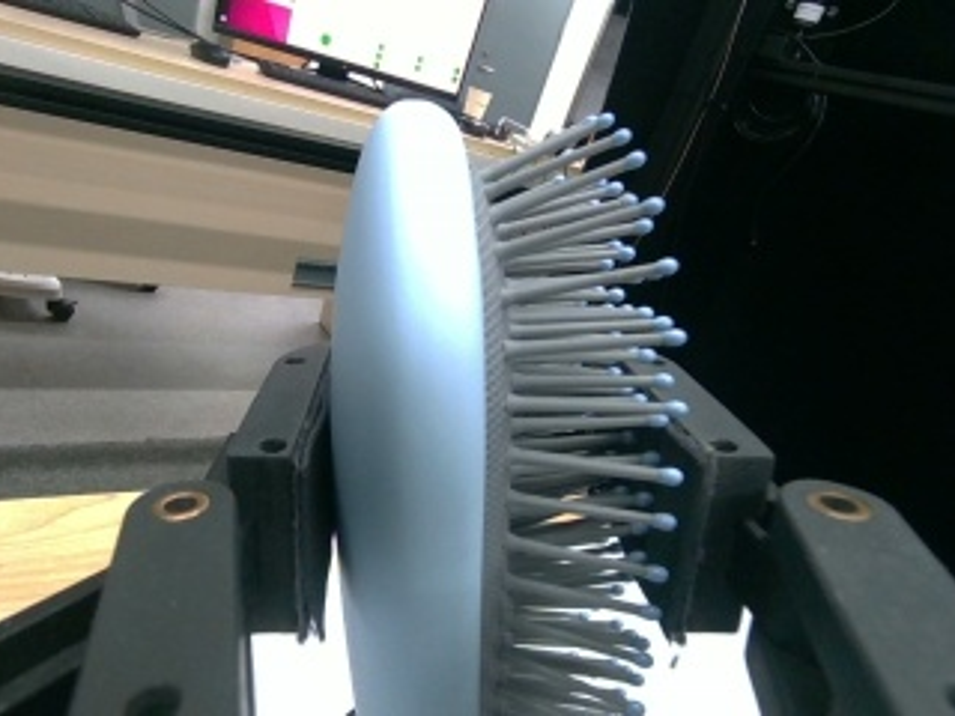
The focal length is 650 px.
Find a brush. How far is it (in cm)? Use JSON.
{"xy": [502, 478], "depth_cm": 7.5}
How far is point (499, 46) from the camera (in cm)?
452.6
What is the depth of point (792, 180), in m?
1.236
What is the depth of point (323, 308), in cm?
214.6
